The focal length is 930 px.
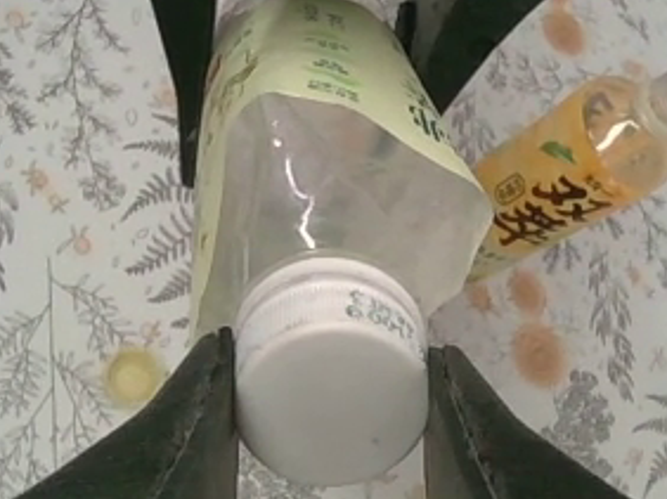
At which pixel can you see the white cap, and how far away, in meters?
(332,351), 0.133 meters

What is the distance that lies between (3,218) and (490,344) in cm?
29.7

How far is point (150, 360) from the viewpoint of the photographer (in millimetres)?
488

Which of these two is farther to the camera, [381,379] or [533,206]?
[533,206]

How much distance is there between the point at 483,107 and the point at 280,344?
21.13 inches

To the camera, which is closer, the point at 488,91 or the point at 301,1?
the point at 301,1

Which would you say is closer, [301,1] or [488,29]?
[301,1]

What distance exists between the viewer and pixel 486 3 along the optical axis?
23.6 centimetres

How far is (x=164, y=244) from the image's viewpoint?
0.51 metres

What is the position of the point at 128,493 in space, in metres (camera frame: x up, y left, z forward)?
(-0.023, 0.019, 0.087)

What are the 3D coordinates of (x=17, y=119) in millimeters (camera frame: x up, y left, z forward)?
(70, 170, 502)

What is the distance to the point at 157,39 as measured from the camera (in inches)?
21.82

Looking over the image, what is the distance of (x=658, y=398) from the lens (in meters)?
0.62

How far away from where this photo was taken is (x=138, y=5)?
0.56m

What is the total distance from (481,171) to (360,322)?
1.278 feet

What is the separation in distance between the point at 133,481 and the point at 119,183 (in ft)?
1.44

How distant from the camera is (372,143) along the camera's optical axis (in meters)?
0.17

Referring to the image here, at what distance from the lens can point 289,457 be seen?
140 mm
